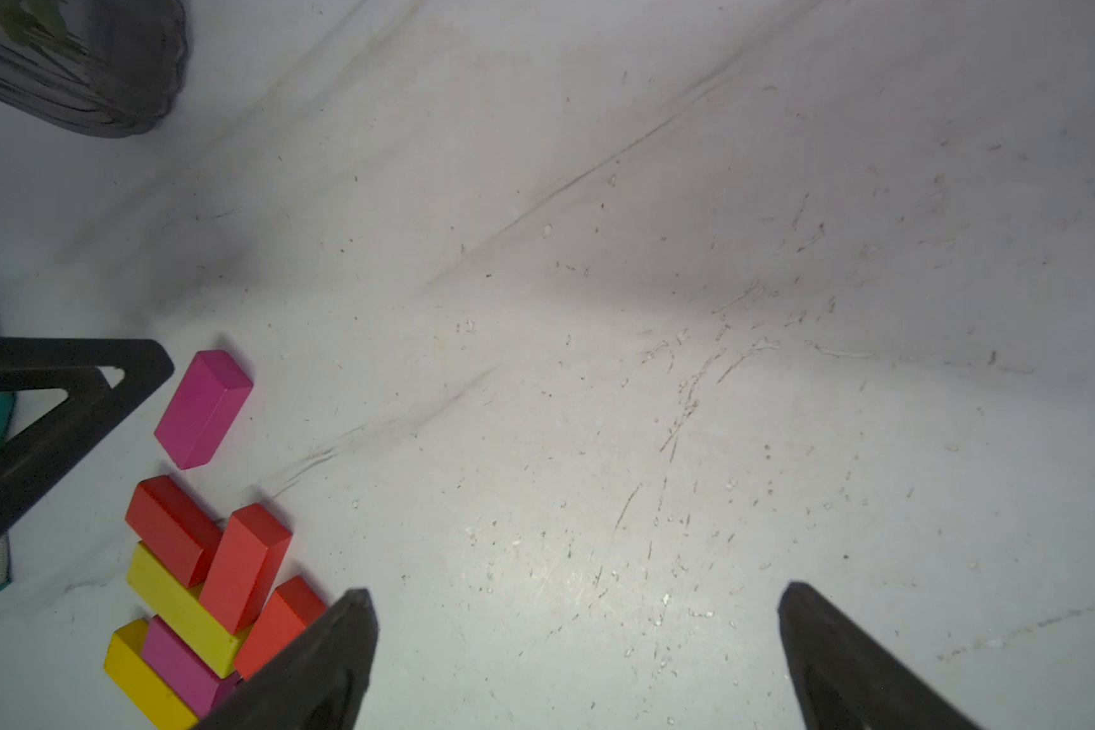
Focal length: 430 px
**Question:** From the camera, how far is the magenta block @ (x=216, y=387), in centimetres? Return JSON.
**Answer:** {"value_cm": 22.8}

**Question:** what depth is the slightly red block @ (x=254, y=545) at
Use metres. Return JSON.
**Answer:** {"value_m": 0.227}

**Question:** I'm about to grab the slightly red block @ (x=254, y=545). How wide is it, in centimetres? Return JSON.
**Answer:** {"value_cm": 3.3}

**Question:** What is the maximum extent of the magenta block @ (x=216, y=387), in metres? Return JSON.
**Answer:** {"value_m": 0.065}

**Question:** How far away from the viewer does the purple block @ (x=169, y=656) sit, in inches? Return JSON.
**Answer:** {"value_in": 9.9}

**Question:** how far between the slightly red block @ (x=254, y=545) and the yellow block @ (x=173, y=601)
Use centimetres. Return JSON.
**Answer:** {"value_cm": 7.7}

